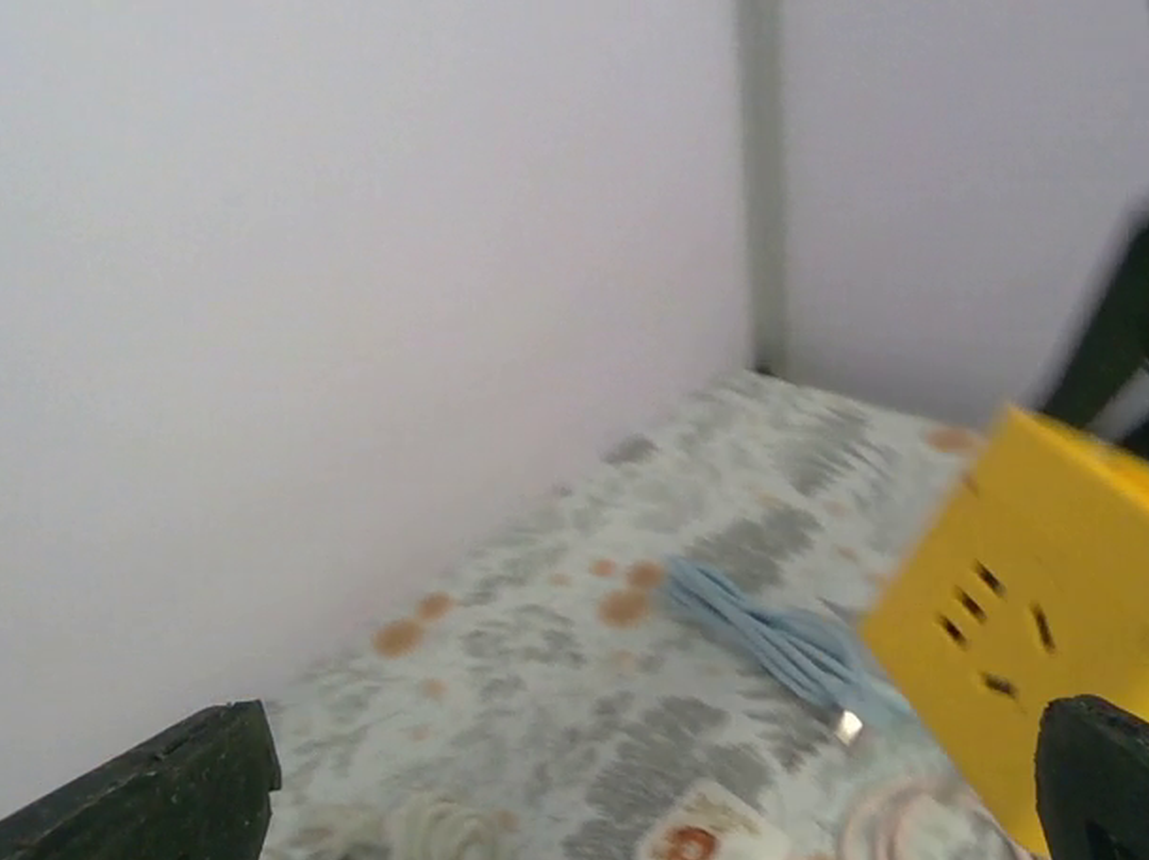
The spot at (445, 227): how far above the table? about 279 mm
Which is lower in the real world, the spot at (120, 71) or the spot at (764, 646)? the spot at (764, 646)
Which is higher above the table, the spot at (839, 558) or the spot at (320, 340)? the spot at (320, 340)
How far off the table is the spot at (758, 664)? about 0 mm
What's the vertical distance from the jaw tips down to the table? about 371 mm
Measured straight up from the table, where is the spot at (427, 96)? about 369 mm
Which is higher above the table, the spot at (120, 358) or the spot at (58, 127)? the spot at (58, 127)
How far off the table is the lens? about 451 mm
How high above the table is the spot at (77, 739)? about 64 mm
